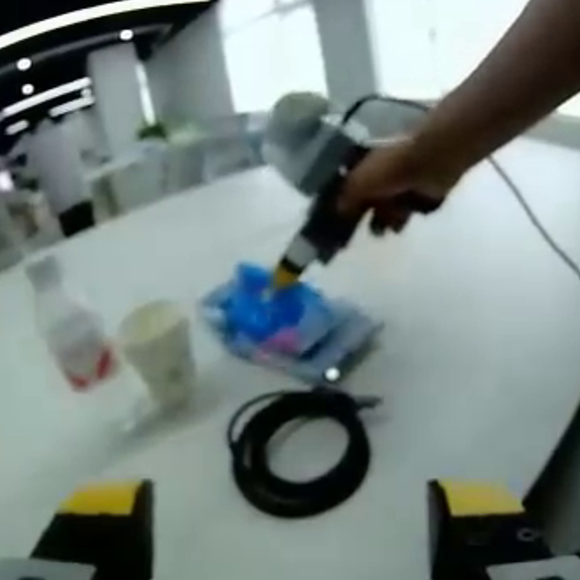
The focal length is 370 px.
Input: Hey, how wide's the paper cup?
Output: 5.4 centimetres.
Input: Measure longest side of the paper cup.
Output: 8.9 centimetres.
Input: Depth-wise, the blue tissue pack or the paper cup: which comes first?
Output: The paper cup.
